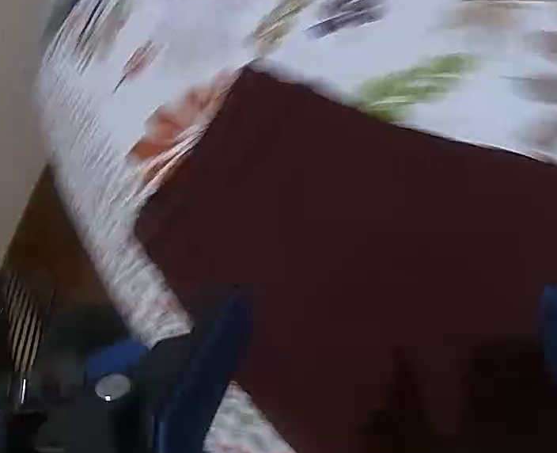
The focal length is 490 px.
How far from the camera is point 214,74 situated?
50.3 cm

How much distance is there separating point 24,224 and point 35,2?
30.52 inches

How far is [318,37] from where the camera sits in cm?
43.5

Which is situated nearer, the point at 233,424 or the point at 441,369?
the point at 441,369

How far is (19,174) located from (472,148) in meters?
1.713

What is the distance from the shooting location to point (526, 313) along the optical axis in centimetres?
23.5

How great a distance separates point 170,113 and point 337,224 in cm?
27.7

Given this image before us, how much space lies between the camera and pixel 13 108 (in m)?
1.483

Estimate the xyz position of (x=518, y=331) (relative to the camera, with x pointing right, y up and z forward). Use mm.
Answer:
(126, -60, 236)

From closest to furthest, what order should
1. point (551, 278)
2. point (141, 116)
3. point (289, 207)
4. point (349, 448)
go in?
point (551, 278), point (349, 448), point (289, 207), point (141, 116)

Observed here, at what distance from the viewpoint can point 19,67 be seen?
56.05 inches

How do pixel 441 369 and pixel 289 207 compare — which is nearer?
pixel 441 369

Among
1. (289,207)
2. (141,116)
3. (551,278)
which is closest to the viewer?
(551,278)

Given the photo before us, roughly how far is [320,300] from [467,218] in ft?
0.373

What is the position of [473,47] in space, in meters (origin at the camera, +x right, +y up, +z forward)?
(0.148, 0.139, 0.337)

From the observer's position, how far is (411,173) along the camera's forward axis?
31.0 cm

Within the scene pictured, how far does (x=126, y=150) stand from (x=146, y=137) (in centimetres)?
3.7

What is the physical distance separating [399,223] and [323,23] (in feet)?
0.783

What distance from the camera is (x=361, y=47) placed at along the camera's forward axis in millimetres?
400

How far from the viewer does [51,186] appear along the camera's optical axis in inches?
65.34

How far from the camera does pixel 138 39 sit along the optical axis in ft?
2.112

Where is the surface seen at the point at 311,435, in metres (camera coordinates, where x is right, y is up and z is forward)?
(0.016, -0.140, 0.306)
